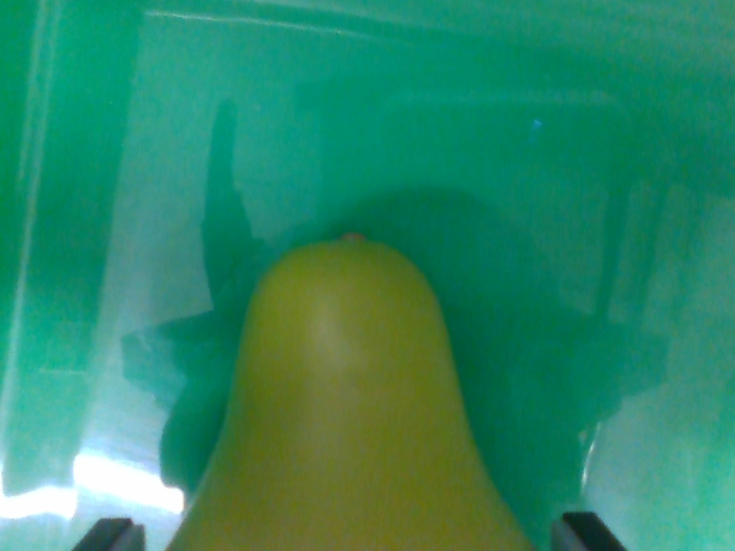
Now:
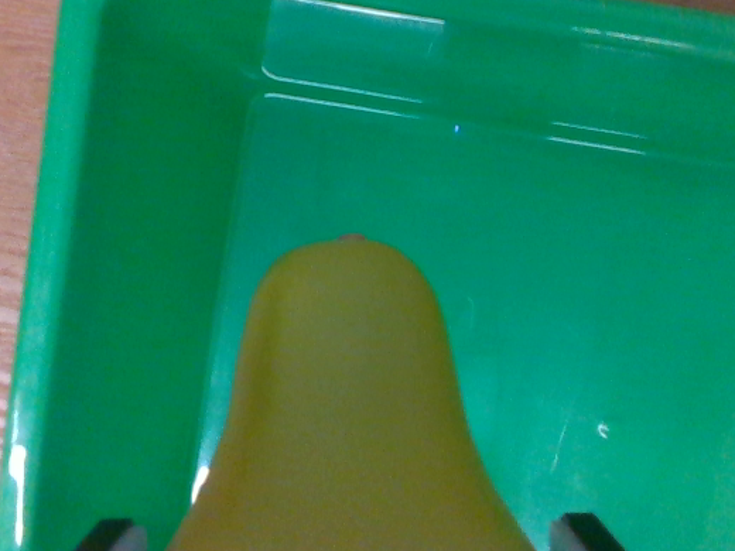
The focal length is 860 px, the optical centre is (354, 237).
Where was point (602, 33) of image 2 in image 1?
out of view
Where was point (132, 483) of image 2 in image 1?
out of view
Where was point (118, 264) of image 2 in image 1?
out of view
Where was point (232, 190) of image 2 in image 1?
[18, 100]
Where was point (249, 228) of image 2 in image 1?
[65, 193]
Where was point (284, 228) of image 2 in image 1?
[148, 194]
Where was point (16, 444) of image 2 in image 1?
out of view
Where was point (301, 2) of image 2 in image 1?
out of view
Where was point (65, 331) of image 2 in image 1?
out of view
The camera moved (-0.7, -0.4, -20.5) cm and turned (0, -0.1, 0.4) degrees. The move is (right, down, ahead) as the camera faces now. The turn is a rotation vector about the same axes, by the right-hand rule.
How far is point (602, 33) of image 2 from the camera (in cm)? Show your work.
Match in image 1: out of view, so can't triangulate
Depth by eye ≈ 21.9 cm
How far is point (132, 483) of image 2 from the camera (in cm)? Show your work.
Match in image 1: out of view, so can't triangulate
Depth by eye ≈ 31.3 cm
